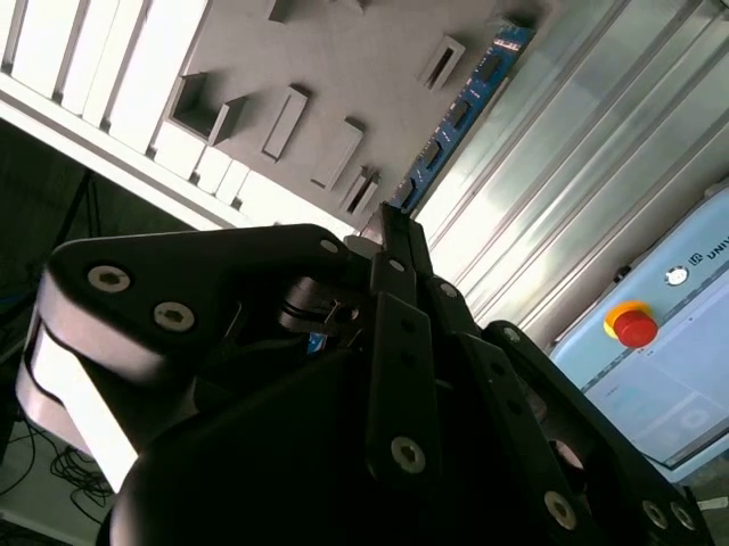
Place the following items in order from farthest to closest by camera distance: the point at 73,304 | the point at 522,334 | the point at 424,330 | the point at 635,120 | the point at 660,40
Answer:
1. the point at 635,120
2. the point at 660,40
3. the point at 522,334
4. the point at 424,330
5. the point at 73,304

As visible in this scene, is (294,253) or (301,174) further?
(301,174)

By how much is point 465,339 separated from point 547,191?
0.979ft

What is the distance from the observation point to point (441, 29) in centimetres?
30.9

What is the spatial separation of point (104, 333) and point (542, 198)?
356 mm

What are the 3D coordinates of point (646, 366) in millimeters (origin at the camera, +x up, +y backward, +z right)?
(-84, -388, 246)

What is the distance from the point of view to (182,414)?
7.0 centimetres

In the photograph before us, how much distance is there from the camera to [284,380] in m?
0.075

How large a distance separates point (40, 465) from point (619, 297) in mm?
1904

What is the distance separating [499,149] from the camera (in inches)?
13.73

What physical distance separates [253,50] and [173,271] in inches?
11.49

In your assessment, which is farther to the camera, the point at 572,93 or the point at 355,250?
the point at 572,93

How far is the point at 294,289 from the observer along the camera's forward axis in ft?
0.346

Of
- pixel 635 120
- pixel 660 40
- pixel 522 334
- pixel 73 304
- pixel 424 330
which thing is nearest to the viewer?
pixel 73 304

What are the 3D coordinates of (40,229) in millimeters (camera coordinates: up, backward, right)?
(119, -1284, -928)

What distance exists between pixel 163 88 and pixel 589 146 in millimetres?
329

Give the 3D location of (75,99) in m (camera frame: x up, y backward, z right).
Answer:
(0.134, -0.350, -0.225)

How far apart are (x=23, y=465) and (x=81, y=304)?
78.44 inches

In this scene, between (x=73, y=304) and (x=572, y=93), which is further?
(x=572, y=93)

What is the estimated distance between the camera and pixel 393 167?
13.96 inches

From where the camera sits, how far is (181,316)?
0.240 feet

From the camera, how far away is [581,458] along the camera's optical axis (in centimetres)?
9.9

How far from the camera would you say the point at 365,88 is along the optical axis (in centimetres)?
32.9
